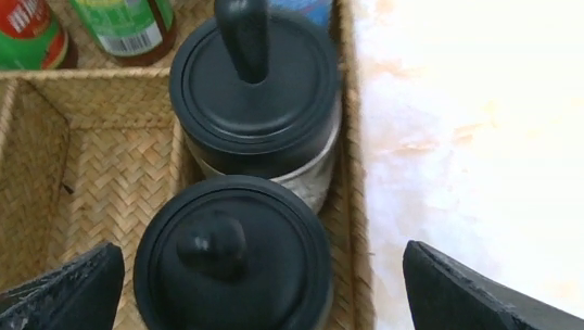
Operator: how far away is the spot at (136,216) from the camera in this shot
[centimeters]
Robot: 26.4cm
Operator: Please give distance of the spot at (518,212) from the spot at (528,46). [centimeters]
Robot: 11.2cm
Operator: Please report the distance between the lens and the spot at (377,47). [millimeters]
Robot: 306mm
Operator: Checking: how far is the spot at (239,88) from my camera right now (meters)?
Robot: 0.165m
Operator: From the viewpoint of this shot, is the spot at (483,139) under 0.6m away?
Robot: Yep
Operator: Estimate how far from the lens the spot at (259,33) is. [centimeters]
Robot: 14.3cm
